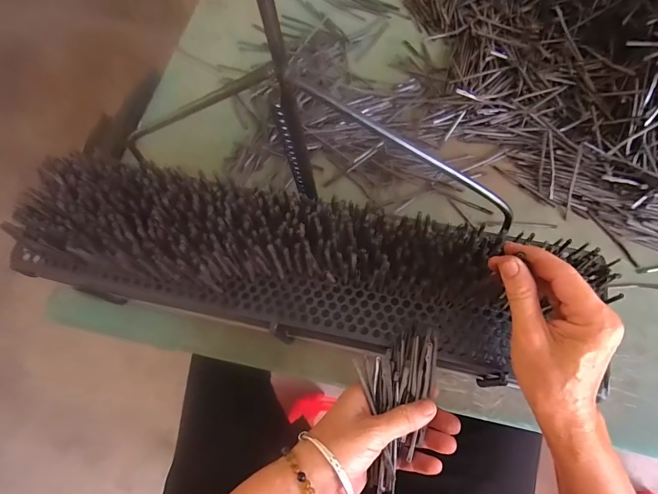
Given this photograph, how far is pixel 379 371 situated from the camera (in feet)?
0.97

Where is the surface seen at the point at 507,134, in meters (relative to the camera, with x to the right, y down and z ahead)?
(0.255, -0.158, 0.491)

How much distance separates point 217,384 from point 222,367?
0.03 metres

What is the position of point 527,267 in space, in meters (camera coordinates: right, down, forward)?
(0.144, 0.015, 0.242)

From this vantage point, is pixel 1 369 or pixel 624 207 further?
pixel 1 369

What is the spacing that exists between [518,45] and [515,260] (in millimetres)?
449

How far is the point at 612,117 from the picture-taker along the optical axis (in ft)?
1.47

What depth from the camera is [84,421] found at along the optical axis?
3.215 feet

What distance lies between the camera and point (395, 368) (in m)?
0.30

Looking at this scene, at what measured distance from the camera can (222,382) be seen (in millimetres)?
561

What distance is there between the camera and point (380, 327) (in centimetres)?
32.8

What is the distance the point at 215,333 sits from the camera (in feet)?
1.41

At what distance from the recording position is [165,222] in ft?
1.18

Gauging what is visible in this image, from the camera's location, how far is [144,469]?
0.90 m

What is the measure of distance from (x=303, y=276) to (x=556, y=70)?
1.559 ft

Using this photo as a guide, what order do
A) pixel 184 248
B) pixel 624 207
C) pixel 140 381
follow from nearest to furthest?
pixel 184 248, pixel 624 207, pixel 140 381

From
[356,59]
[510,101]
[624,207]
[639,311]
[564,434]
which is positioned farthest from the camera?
[356,59]

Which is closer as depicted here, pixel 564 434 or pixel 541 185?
pixel 564 434

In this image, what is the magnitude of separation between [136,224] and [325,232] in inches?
7.17

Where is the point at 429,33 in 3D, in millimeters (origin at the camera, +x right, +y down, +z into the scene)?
(166, -341, 580)

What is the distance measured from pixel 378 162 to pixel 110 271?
1.131ft

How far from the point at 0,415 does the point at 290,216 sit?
4.134 ft
